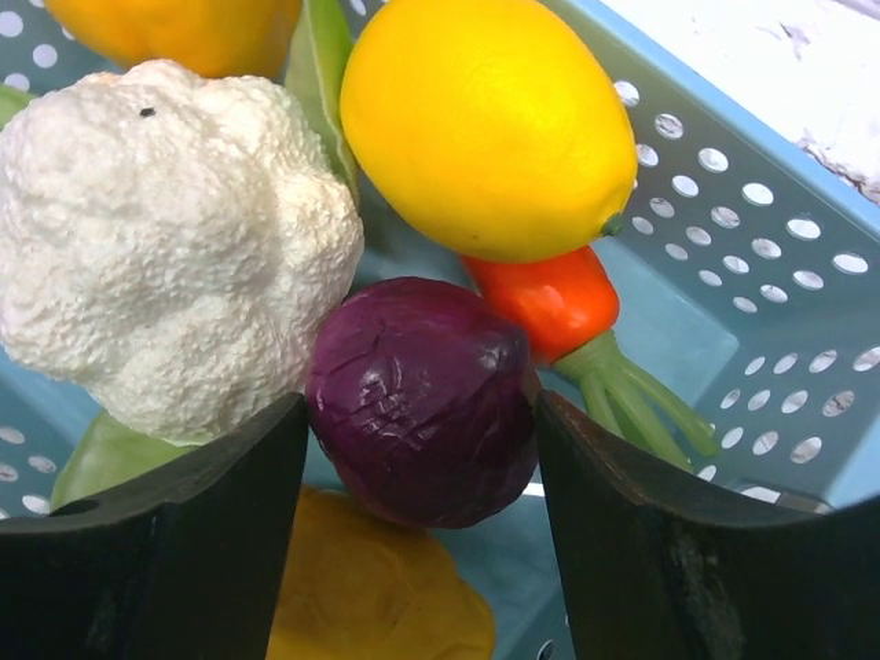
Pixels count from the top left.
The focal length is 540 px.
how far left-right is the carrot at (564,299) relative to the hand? Measured left/right from the fingertips, the carrot at (564,299) sits 4.4 centimetres to the right.
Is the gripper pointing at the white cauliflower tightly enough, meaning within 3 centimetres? nope
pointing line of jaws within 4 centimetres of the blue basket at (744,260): nope
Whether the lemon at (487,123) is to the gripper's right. yep
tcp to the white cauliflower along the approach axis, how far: The forward offset of the white cauliflower from the gripper's fingertips along the tool axis is 1.9 centimetres.
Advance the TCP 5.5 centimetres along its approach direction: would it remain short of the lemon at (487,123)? nope
